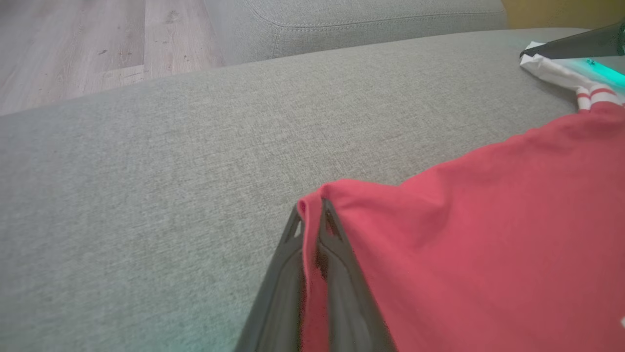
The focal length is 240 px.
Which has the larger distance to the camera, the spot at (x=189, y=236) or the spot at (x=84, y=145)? The farther one is the spot at (x=84, y=145).
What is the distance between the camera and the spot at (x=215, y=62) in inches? Looks like 32.5 inches.
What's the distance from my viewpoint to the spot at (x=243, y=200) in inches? Depth: 4.7 inches.
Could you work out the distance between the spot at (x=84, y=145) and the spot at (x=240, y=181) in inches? Roughly 4.2 inches in a straight line.
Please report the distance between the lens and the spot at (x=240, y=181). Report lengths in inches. 5.0 inches.
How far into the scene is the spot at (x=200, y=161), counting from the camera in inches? Its depth is about 5.3 inches.
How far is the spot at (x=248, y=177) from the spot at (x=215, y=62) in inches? They're about 34.5 inches apart.
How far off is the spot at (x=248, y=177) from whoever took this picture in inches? Approximately 5.0 inches.
